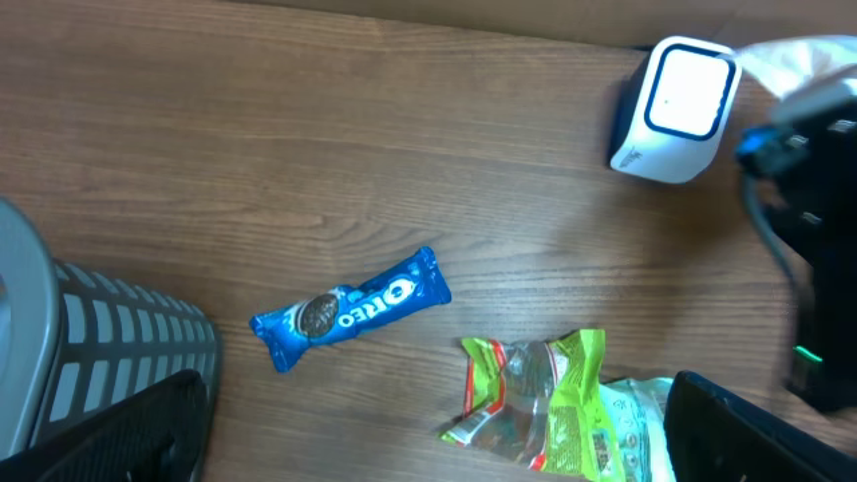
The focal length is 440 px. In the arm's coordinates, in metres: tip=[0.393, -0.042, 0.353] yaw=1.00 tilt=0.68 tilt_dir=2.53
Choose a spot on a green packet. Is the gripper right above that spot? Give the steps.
Green packet: pixel (569, 426)
Spot straight below the gripper: (415, 351)
Error right in the picture ≈ 0.145 m
Error up in the picture ≈ -0.066 m
Picture right, in the arm's axes = (cos(yaw), sin(yaw)) = (cos(1.00), sin(1.00)) = (0.540, 0.841)
Picture up, in the arm's axes = (-sin(yaw), cos(yaw)) = (-0.841, 0.540)
Move = error right × picture right + error up × picture up = 0.145 × (0.540, 0.841) + (-0.066) × (-0.841, 0.540) = (0.134, 0.086) m
Target = tip + move = (0.393, -0.042) + (0.134, 0.086) = (0.527, 0.044) m
Distance to move = √(0.134² + 0.086²) = 0.159 m
Lined up (within 0.02 m)? 0.159 ≥ 0.02, so no
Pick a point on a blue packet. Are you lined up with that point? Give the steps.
Blue packet: pixel (352, 309)
Spot straight below the gripper: (415, 351)
Error right in the picture ≈ -0.062 m
Error up in the picture ≈ 0.040 m
Picture right, in the arm's axes = (cos(yaw), sin(yaw)) = (cos(1.00), sin(1.00)) = (0.540, 0.841)
Picture up, in the arm's axes = (-sin(yaw), cos(yaw)) = (-0.841, 0.540)
Move = error right × picture right + error up × picture up = -0.062 × (0.540, 0.841) + 0.040 × (-0.841, 0.540) = (-0.067, -0.031) m
Target = tip + move = (0.393, -0.042) + (-0.067, -0.031) = (0.326, -0.073) m
Distance to move = √((-0.067)² + (-0.031)²) = 0.074 m
Lined up (within 0.02 m)? 0.074 ≥ 0.02, so no
